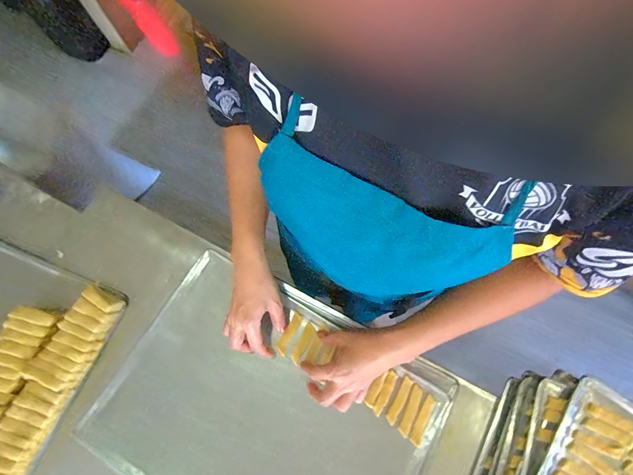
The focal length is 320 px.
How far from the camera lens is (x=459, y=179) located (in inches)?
8.11

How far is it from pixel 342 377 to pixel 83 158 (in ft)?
4.401

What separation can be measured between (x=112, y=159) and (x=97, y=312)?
44.25 inches

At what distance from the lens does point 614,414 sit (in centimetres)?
43.6

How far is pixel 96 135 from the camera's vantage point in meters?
1.304

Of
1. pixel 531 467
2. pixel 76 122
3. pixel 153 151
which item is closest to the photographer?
pixel 531 467

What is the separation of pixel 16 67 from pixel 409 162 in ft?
4.408

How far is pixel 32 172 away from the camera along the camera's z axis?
105.8 centimetres

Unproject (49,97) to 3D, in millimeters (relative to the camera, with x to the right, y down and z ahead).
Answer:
(-916, -481, 1126)

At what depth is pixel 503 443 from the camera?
0.455m

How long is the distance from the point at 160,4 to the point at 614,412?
1545mm

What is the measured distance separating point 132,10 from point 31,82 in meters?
0.598

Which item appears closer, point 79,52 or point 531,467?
point 531,467

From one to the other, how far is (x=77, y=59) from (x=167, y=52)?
1.497ft

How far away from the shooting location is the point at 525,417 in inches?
18.01

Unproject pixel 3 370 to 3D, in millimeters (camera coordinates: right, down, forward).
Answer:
(-458, 196, 481)

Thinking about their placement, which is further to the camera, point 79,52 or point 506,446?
point 79,52

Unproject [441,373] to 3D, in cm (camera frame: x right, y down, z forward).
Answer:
(19.3, 21.1, 49.7)

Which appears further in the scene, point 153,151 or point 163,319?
point 153,151

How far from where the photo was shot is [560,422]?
443 mm

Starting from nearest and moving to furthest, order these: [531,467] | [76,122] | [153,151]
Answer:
1. [531,467]
2. [76,122]
3. [153,151]

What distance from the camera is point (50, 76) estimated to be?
3.743 feet

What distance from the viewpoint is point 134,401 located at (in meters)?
0.503
